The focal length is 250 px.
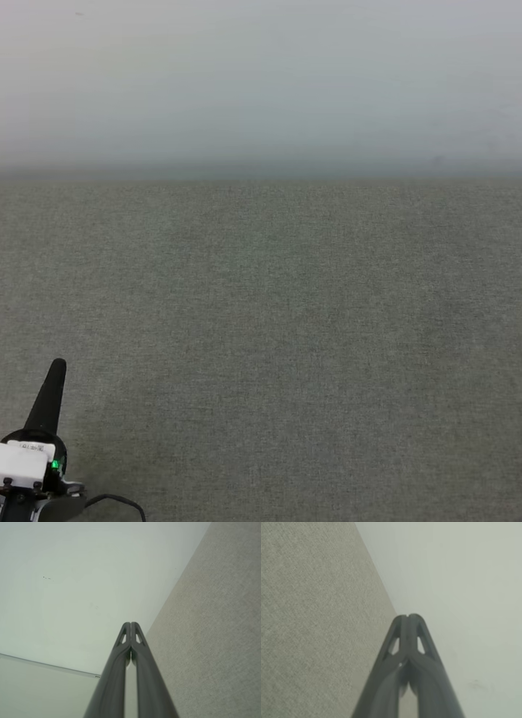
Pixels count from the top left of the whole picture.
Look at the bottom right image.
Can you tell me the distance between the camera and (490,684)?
34.19 inches

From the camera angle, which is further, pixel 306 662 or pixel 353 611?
pixel 353 611

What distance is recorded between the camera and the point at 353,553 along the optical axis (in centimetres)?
35.5

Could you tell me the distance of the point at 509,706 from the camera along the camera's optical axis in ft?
3.05

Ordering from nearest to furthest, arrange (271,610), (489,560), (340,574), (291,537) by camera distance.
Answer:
1. (271,610)
2. (291,537)
3. (340,574)
4. (489,560)

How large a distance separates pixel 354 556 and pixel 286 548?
0.450ft

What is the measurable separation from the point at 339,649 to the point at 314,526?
13.8 centimetres

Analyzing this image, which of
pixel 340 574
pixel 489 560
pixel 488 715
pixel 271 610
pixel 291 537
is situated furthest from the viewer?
pixel 488 715

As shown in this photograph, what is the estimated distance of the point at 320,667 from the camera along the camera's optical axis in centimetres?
23.8

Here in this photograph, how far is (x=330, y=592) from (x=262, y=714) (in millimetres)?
137

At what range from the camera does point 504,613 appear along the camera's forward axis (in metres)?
0.68

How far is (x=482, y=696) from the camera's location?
916mm

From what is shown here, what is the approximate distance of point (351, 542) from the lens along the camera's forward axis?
0.36 metres

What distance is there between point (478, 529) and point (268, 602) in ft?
1.64

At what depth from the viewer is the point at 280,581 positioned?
213 millimetres

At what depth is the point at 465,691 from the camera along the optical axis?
91.0cm

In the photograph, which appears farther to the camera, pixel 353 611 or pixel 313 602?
pixel 353 611

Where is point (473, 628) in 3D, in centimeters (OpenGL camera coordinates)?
(24.5, -2.5, -73.0)

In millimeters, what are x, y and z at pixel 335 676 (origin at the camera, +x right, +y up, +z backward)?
(-55, -56, -255)

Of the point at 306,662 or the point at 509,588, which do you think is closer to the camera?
the point at 306,662

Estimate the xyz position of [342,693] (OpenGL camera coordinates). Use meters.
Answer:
(-0.049, -0.074, -0.260)

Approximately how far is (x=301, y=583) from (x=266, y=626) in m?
0.06

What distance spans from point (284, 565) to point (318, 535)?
7.6cm
